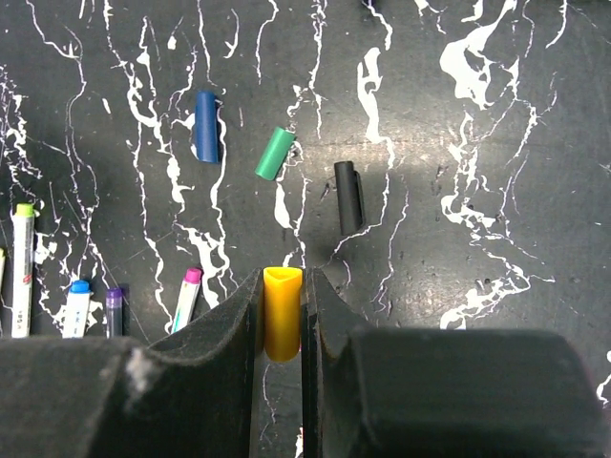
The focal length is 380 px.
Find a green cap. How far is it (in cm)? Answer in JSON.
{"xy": [274, 155], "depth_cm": 21.7}
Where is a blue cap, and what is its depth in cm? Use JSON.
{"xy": [79, 286], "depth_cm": 25.4}
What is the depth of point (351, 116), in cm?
21.6
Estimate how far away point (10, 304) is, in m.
0.277
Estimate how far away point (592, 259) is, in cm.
20.5
